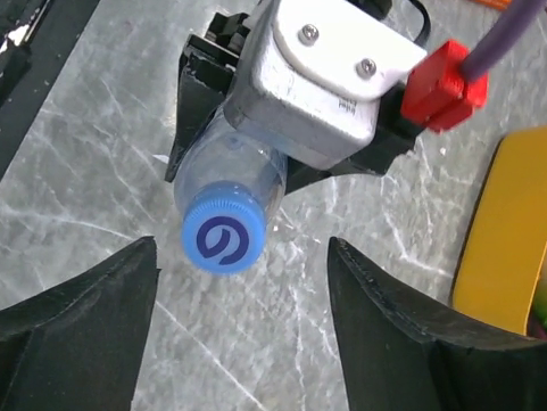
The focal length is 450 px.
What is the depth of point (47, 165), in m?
0.384
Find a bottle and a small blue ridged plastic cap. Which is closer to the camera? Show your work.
Bottle: pixel (231, 175), depth ≈ 18.9 cm
Small blue ridged plastic cap: pixel (223, 224), depth ≈ 16.2 cm
Compare the depths: 16.2 < 18.9
Answer: small blue ridged plastic cap
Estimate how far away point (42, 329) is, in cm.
7.5
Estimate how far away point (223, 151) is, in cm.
20.3
